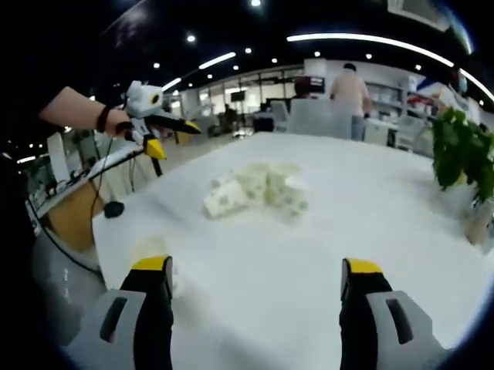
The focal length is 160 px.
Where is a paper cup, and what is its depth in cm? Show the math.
Pixel: (227, 198)
Endpoints: (205, 209), (242, 190)
Apparent size = √((242 − 205)² + (209 − 190)²) = 42 px
Actual size ≈ 8.5 cm
Distance = focal length × actual size ÷ apparent size = 160 × 8.5 ÷ 42 = 32.4 cm
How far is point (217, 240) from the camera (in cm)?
28.7
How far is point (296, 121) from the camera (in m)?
1.072
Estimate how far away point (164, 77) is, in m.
3.978
